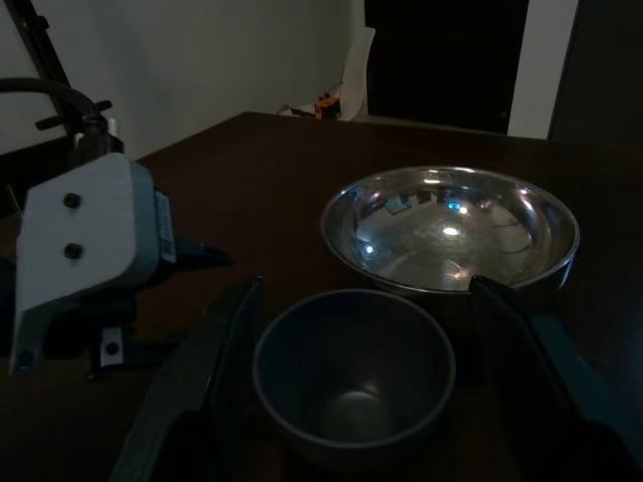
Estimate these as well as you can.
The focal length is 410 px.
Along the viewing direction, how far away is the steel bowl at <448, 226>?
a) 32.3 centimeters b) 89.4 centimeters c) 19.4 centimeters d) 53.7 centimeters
a
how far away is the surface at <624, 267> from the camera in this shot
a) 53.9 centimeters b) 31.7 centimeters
b
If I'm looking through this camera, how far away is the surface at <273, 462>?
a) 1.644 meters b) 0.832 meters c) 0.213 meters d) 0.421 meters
c
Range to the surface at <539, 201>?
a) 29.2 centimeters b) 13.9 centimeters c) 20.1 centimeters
a
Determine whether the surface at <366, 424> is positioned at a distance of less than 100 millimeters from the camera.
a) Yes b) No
b
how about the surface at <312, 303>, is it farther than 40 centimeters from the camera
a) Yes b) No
b
